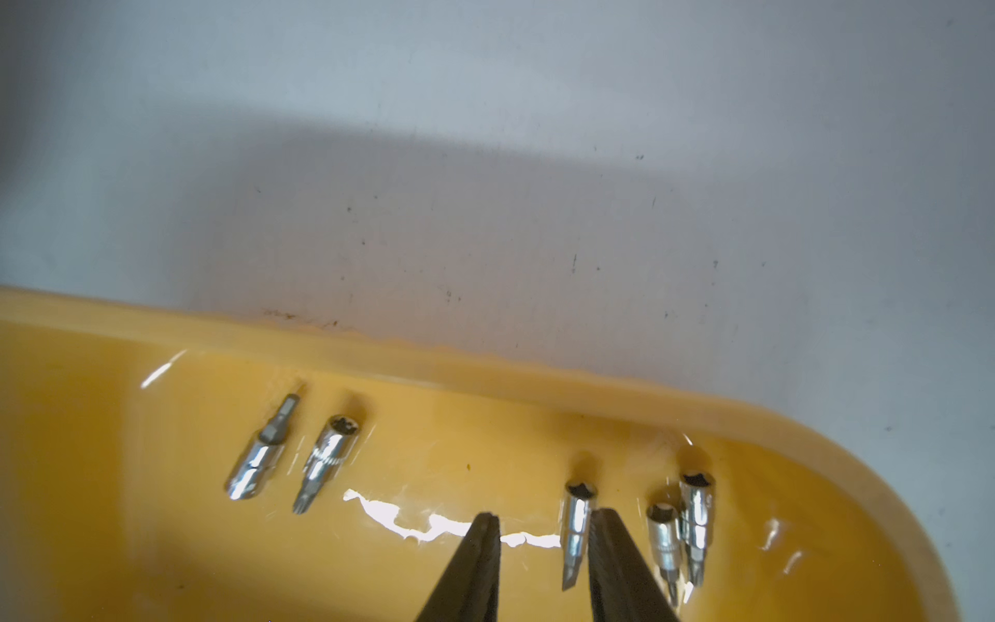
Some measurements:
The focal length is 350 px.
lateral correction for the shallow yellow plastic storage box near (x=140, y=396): left
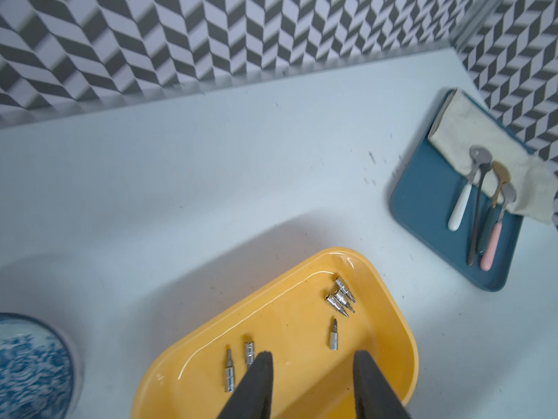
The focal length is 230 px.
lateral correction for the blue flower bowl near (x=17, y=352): left
